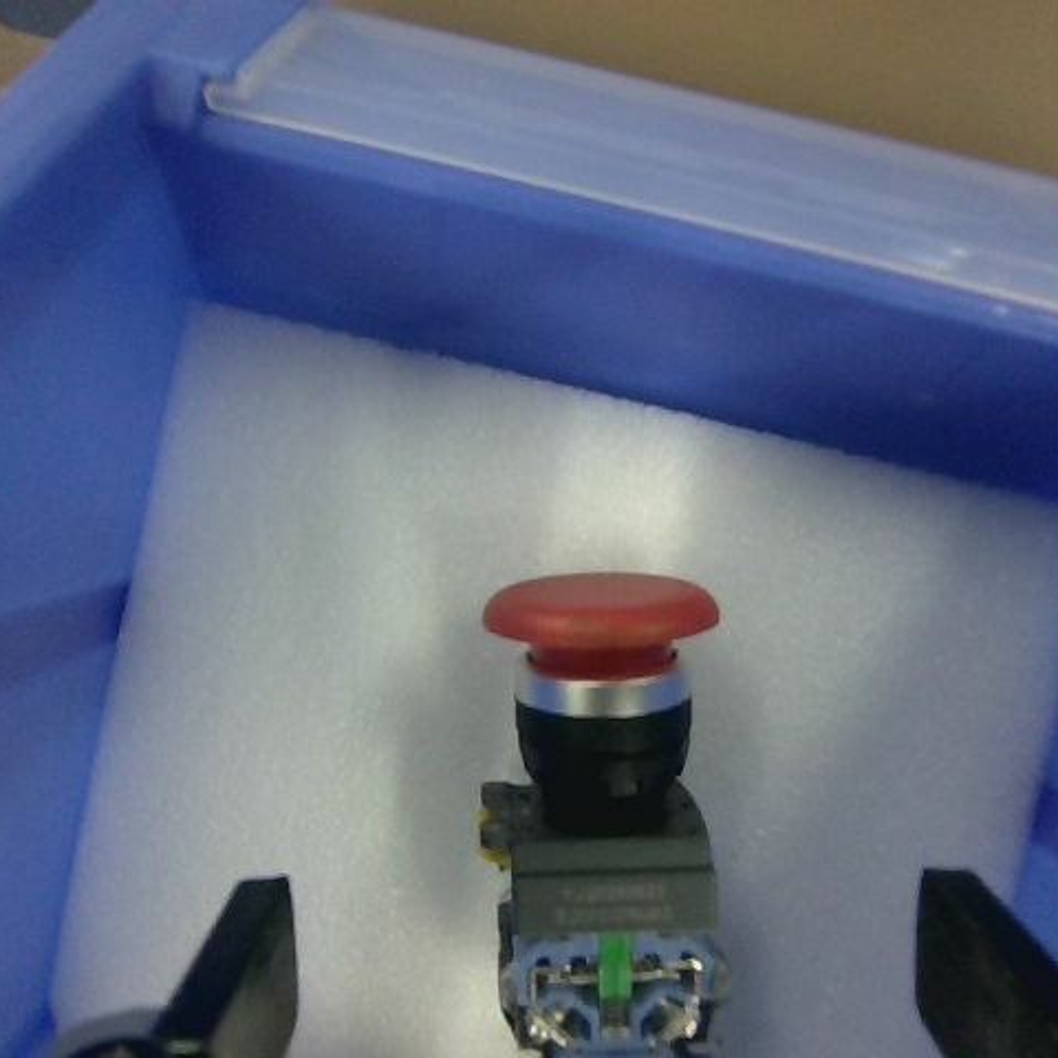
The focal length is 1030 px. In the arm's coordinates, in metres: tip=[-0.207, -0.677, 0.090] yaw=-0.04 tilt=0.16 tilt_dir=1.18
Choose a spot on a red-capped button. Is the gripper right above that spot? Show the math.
Red-capped button: at (596, 629)
Where the gripper would land: (577, 840)
Gap right in the picture ≈ 0.004 m
Gap up in the picture ≈ 0.039 m
Picture right, in the arm's axes = (cos(yaw), sin(yaw)) = (cos(-0.04), sin(-0.04)) = (0.999, -0.040)
Picture up, in the arm's axes = (-sin(yaw), cos(yaw)) = (0.040, 0.999)
Move = gap right × picture right + gap up × picture up = 0.004 × (0.999, -0.040) + 0.039 × (0.040, 0.999) = (0.006, 0.039) m
Goal = tip + move = (-0.207, -0.677) + (0.006, 0.039) = (-0.201, -0.638) m
Length of the move = √(0.006² + 0.039²) = 0.039 m
Lined up (within 0.02 m)? 0.039 ≥ 0.02, so no
